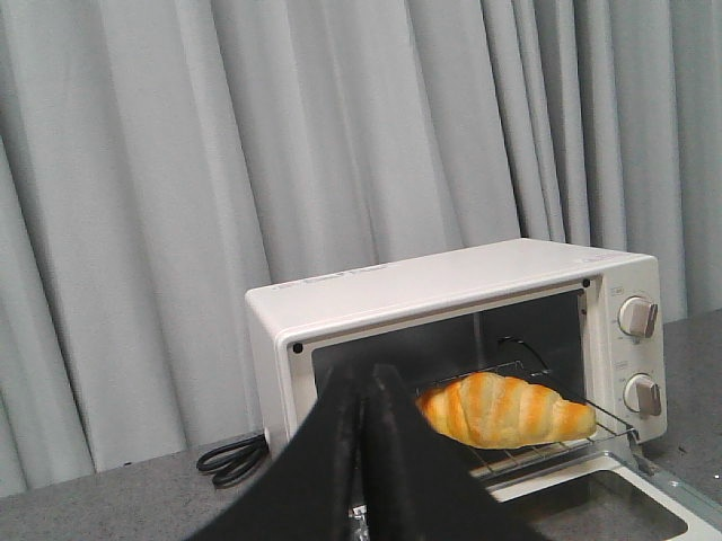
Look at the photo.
**Which direction, left or right, aligns the end effector with the golden-brown ridged bread?**
right

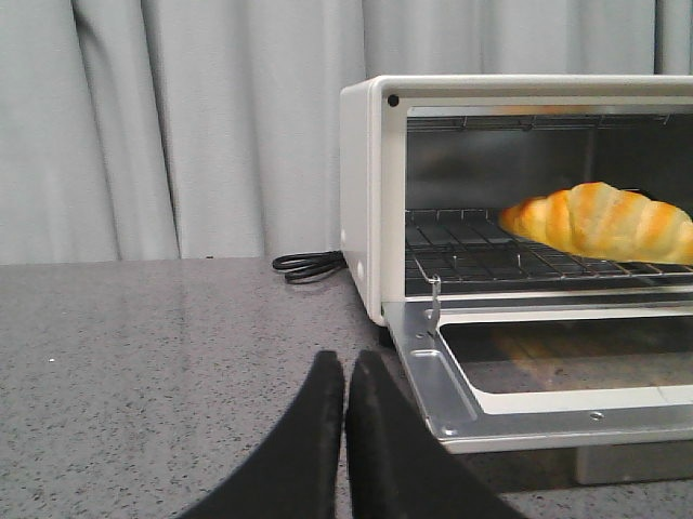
**Which direction, left or right, aligns the end effector with the golden-brown ridged bread?**
right

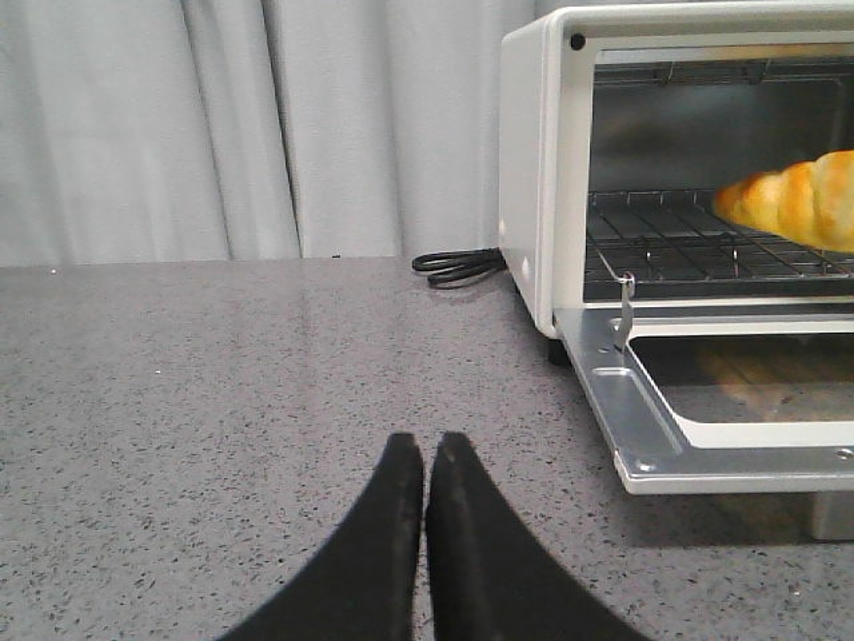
**Which direction, left or right, aligns the end effector with the golden-brown ridged bread at (802, 203)?**
right

